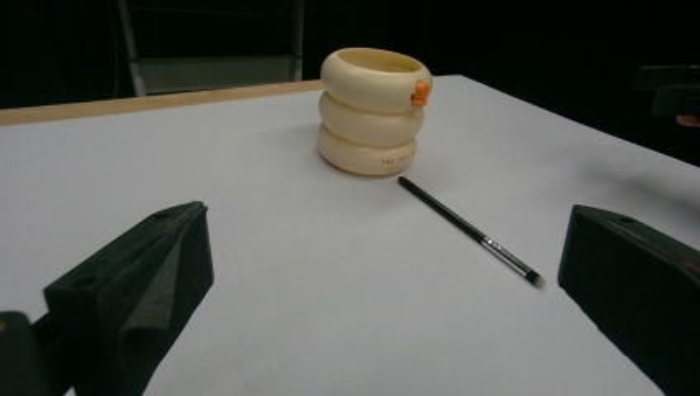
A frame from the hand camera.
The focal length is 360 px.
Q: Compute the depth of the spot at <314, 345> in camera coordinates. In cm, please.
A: 19.5
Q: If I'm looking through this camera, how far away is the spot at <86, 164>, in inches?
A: 12.0
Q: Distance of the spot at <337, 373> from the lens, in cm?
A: 18.4
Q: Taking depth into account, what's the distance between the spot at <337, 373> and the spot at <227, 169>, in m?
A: 0.215
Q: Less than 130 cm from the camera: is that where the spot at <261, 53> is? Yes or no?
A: no
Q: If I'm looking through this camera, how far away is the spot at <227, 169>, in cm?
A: 32.9
